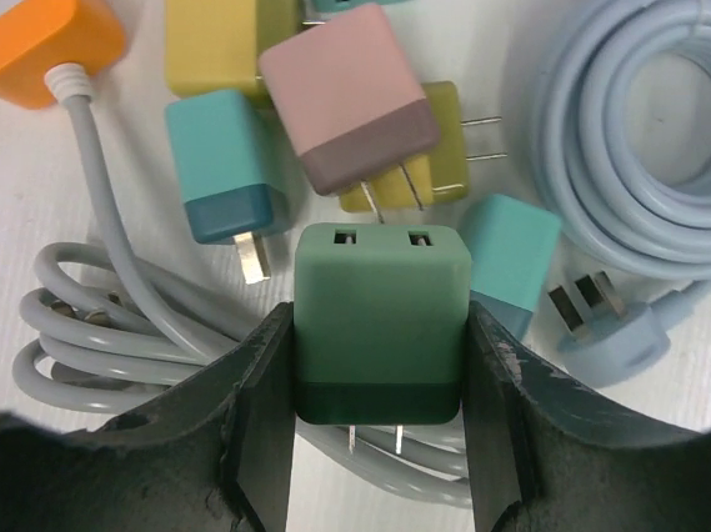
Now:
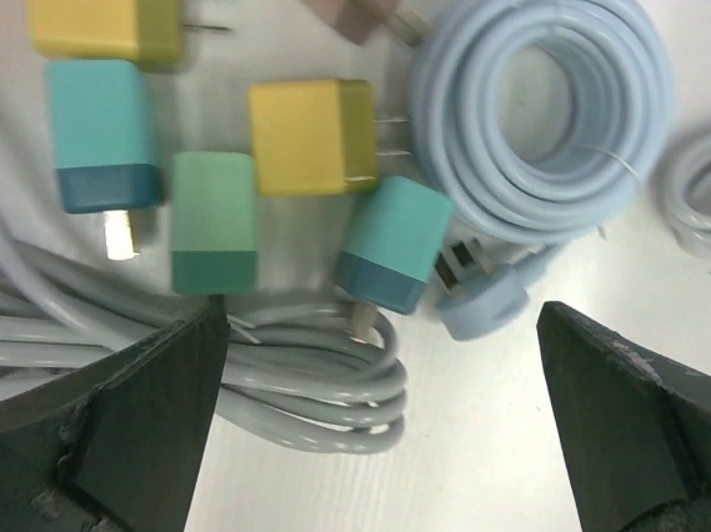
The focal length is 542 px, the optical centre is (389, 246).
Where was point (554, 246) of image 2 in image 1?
[703, 282]
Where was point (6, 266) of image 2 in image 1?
[128, 286]
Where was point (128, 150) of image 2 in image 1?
[245, 174]
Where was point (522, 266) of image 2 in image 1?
[663, 305]
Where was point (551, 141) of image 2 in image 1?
[698, 161]
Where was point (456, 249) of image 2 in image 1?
[581, 283]
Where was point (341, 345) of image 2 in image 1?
hidden
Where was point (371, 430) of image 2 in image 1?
hidden
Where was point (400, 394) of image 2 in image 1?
hidden
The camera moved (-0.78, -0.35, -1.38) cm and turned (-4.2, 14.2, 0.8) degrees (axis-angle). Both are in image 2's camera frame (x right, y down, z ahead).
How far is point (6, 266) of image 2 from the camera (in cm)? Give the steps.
Same point in image 1: (128, 286)
Lens distortion: small
With the camera's turn undone = (128, 286) rotated by (4.2, -14.2, -0.8) degrees = (-63, 255)
Disparity in x = -63 - 6 = -69 px
Pixels from centre = -63 - 389 = -452 px
Depth = (focal length * move right - pixels from centre * move ahead) / disparity = (542 * (-0.78) - (-452) * (-1.38)) / (-69) = (-422.76 - 623.76) / (-69) = -1046.52 / (-69) = 15.2 cm
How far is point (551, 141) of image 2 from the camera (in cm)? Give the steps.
Same point in image 1: (698, 161)
Lens distortion: small
With the camera's turn undone = (698, 161) rotated by (4.2, -14.2, -0.8) degrees = (541, 127)
Disparity in y = 127 - 141 = -14 px
Pixels from centre = 127 - 246 = -119 px
Depth = (focal length * move down - pixels from centre * move ahead) / disparity = (542 * (-0.35) - (-119) * (-1.38)) / (-14) = (-189.7 - 164.22) / (-14) = -353.92 / (-14) = 25.3 cm
